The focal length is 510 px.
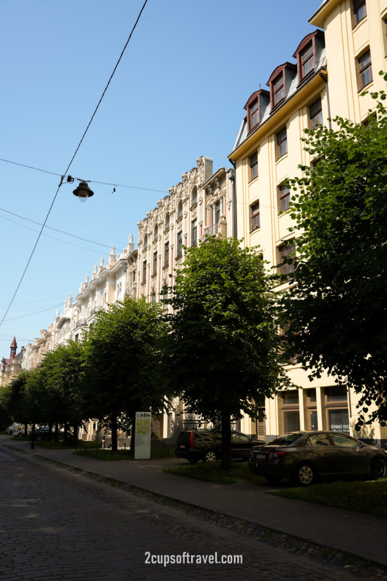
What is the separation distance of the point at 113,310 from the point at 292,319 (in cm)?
1873

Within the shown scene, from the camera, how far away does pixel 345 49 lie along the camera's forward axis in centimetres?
2198

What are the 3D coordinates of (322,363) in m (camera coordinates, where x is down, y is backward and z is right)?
(1.72, -11.87, 3.02)

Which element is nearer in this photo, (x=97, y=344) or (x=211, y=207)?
(x=97, y=344)

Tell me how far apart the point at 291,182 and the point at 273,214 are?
1391cm

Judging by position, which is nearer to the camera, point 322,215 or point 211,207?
point 322,215

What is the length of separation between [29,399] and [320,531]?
44.3 m

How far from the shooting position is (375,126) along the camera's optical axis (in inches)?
446

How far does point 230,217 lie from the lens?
99.7ft

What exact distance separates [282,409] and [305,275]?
14558 mm

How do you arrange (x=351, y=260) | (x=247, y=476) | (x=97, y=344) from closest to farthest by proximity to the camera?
1. (x=351, y=260)
2. (x=247, y=476)
3. (x=97, y=344)

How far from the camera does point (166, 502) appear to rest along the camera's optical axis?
11828 millimetres

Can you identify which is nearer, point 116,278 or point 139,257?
point 139,257

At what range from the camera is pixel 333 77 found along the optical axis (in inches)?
882

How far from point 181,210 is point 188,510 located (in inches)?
1157

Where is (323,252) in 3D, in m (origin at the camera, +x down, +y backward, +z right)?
(-0.87, -11.58, 2.96)

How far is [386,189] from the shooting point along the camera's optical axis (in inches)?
386

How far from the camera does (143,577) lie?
18.9 feet

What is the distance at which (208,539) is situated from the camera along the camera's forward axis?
26.0ft

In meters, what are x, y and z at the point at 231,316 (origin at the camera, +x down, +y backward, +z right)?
(0.87, -16.70, 1.25)

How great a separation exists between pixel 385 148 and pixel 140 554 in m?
9.01

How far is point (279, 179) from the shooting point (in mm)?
26125

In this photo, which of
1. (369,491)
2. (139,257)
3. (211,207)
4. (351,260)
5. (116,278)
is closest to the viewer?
(351,260)
